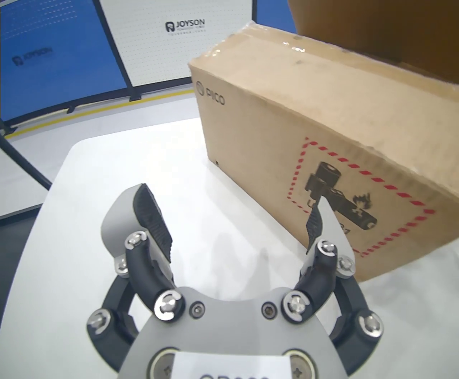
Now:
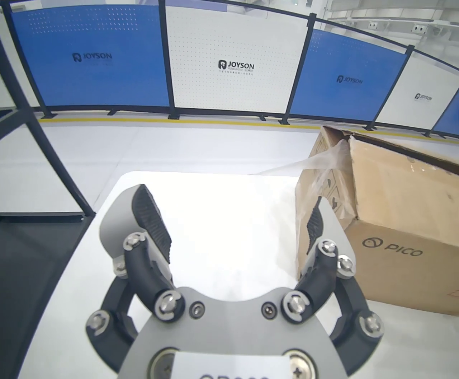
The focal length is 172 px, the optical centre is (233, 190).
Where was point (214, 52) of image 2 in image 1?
[158, 15]
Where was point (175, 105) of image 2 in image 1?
[133, 84]
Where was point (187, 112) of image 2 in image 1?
[147, 89]
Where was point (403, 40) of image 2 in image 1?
out of view
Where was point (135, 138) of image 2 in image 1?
[102, 129]
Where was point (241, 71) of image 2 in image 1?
[192, 30]
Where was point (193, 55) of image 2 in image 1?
[136, 24]
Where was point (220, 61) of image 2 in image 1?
[167, 24]
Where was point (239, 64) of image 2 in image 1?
[187, 22]
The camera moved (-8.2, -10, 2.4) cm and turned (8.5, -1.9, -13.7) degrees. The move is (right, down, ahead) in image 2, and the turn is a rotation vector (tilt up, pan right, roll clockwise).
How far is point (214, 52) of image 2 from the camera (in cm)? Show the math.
Same point in image 1: (158, 15)
Lens distortion: too large to triangulate
Depth ≈ 176.1 cm
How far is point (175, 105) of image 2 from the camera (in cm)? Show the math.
Same point in image 1: (133, 84)
Lens distortion: too large to triangulate
Depth ≈ 208.2 cm
